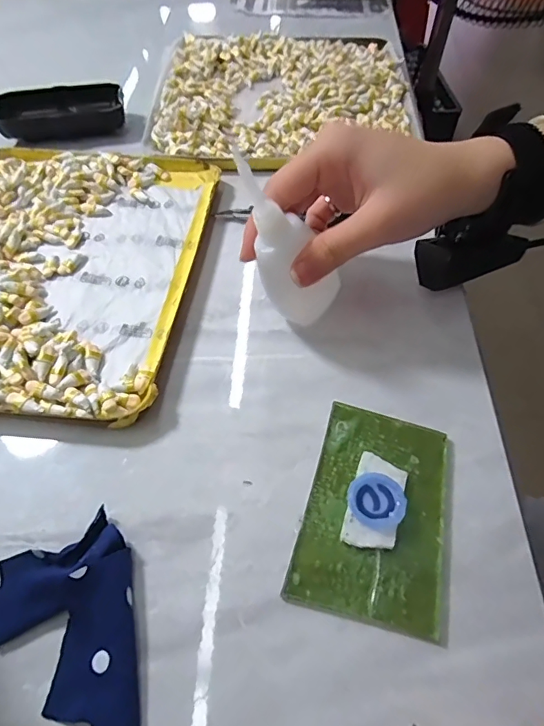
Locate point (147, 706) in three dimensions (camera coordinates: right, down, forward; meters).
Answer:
(-0.050, 0.137, 0.181)

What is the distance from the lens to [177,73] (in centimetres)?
47.7

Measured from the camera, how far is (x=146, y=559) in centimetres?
21.5

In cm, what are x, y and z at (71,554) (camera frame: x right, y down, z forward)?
(-8.9, 8.6, 20.5)

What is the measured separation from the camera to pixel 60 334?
291mm

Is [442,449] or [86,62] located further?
[86,62]

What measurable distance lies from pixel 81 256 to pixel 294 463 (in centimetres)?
21.4

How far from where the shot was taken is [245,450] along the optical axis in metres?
0.251

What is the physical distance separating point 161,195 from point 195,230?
0.180 ft

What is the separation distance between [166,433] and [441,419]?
0.153 m

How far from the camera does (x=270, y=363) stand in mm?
286

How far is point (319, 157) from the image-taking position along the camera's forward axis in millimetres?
243

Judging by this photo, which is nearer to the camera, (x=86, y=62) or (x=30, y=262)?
(x=30, y=262)

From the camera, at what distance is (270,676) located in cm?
18.8

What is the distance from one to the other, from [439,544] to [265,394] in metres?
0.120

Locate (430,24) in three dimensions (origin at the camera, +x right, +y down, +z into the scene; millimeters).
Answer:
(235, -503, 714)

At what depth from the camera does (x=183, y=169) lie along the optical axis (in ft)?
1.294

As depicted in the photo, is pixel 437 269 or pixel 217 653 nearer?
pixel 217 653

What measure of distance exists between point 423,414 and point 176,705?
7.23 inches

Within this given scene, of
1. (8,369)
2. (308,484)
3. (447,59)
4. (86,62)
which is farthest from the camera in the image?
(447,59)

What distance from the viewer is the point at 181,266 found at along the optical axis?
32.9cm

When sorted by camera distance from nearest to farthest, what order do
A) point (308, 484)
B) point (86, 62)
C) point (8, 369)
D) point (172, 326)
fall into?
point (308, 484), point (8, 369), point (172, 326), point (86, 62)

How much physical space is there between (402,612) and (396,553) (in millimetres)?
25
